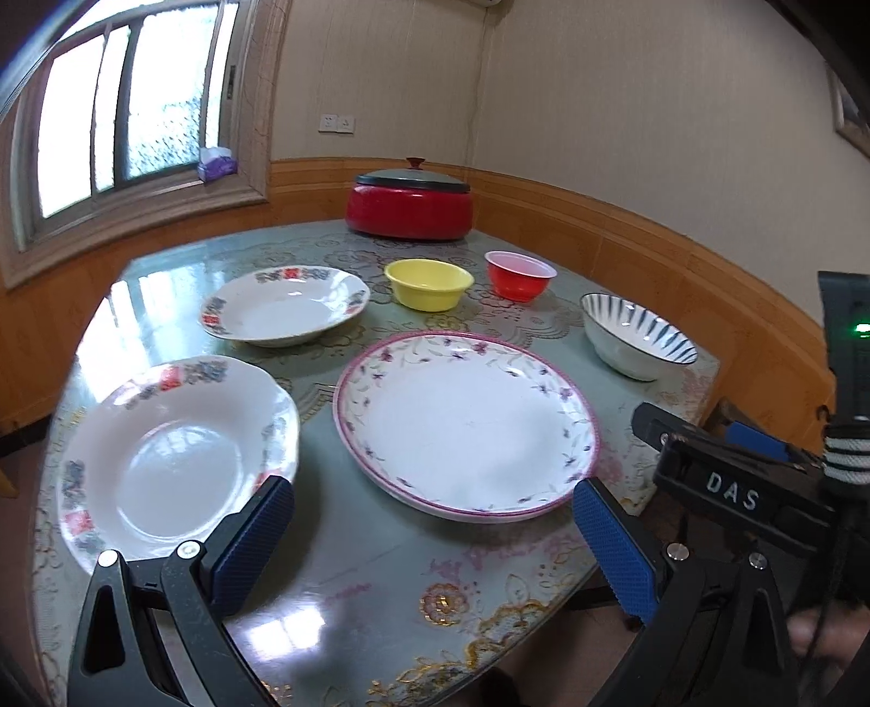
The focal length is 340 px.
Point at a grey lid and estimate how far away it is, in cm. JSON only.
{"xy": [412, 178], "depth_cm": 65.0}
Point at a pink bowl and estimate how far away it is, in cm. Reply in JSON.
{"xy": [517, 276], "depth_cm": 46.0}
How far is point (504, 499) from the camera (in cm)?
20.9
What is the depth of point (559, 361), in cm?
37.7
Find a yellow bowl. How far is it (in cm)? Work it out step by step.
Location: (433, 290)
Edges: (389, 280), (464, 290)
Span in the image = √((464 − 389)² + (290 − 280)²) = 76 px
Physical span ≈ 9.3 cm
Depth = focal length × physical span ÷ span in the image = 340 × 9.3 ÷ 76 = 41.6 cm
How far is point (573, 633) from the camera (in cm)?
71.2
